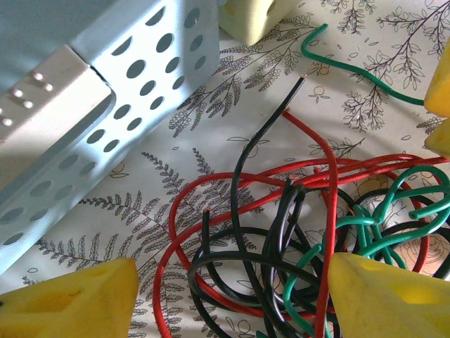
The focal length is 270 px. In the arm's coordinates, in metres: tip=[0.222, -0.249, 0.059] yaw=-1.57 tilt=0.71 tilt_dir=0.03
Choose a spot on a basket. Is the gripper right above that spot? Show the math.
Basket: at (139, 55)
Going straight down, the gripper lands at: (234, 264)
Gap right in the image ≈ -0.031 m
Gap up in the image ≈ 0.072 m
Image right, in the arm's axes = (cos(yaw), sin(yaw)) = (cos(-1.57), sin(-1.57)) = (0.001, -1.000)
Image up, in the arm's axes = (-sin(yaw), cos(yaw)) = (1.000, 0.001)
Move = gap right × image right + gap up × image up = -0.031 × (0.001, -1.000) + 0.072 × (1.000, 0.001) = (0.072, 0.031) m
New position = tip + move = (0.222, -0.249) + (0.072, 0.031) = (0.294, -0.218) m
Distance to move = √(0.072² + 0.031²) = 0.078 m
Lined up (within 0.02 m)? 0.078 ≥ 0.02, so no
